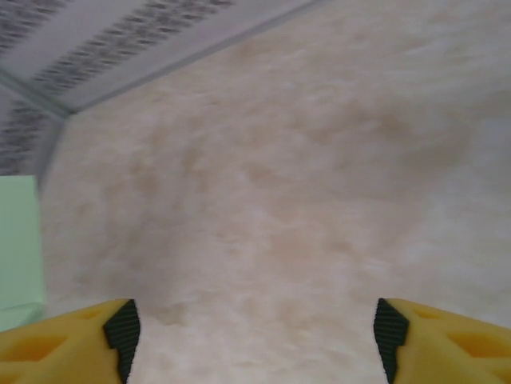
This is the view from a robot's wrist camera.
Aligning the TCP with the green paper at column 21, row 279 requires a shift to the left.
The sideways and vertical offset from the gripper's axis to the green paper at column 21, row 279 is 173 mm left and 84 mm down.
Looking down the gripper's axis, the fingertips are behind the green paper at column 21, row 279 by 112 mm.
